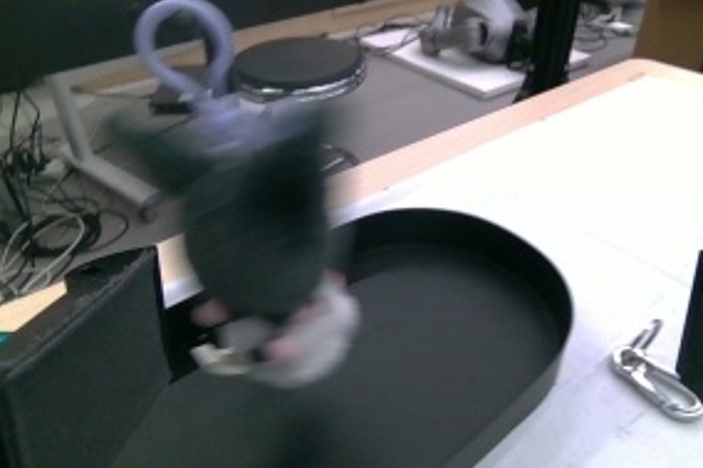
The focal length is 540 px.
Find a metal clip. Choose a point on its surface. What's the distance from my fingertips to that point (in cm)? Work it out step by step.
Where the fingertips would meet: at (418, 269), depth: about 11.2 cm
Metal clip: at (654, 380), depth: about 27.4 cm
Ahead = object depth - fingertip depth = 27.4 - 11.2 = 16.2 cm
Right of the fingertips: about 13.7 cm
Down from the fingertips: about 6.7 cm
Straight-line distance = sqrt(ahead^2 + right^2 + down^2) = sqrt(16.2^2 + 13.7^2 + 6.7^2) = 22.2 cm
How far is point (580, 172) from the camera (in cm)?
44.6
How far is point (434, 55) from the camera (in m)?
2.43
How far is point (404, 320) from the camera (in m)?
0.31
